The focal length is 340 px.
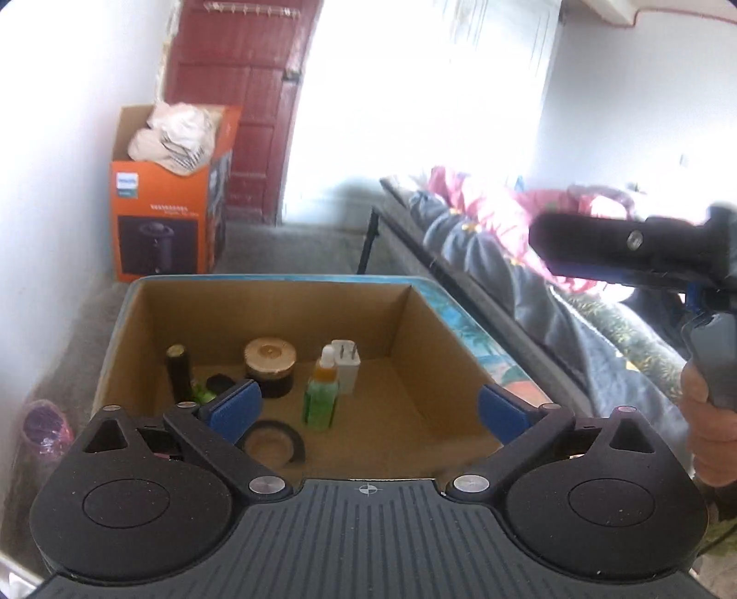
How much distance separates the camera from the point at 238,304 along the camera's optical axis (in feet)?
1.136

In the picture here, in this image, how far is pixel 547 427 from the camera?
79 millimetres

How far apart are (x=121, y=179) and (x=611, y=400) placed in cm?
150.6

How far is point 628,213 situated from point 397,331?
74.7 cm

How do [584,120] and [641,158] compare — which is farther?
[584,120]

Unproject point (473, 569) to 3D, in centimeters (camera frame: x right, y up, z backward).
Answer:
(1.6, -4.0, -3.9)

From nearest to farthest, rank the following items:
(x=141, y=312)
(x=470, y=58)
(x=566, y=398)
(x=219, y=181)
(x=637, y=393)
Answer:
(x=141, y=312) < (x=637, y=393) < (x=566, y=398) < (x=219, y=181) < (x=470, y=58)

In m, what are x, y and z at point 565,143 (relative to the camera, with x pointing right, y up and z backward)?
(1.408, 1.155, -2.016)

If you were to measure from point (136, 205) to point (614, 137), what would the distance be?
103.49 inches

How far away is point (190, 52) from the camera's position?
4.290ft

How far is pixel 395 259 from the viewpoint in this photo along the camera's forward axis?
1.313 m

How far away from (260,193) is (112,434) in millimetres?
2022

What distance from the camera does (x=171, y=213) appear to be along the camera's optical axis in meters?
1.083

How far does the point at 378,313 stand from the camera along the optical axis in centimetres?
41.3

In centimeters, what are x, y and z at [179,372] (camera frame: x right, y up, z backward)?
(-17.1, -6.1, -27.2)

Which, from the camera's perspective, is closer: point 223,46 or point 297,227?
point 223,46

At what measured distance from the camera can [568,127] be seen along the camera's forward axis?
1.969 meters

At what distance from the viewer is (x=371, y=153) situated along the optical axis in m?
1.942

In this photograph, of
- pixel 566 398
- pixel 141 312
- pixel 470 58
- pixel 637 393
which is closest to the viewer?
pixel 141 312

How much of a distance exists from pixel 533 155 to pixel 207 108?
7.332 ft

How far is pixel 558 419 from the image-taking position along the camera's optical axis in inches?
3.25

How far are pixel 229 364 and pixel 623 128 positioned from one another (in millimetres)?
2452

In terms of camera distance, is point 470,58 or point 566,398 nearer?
point 566,398
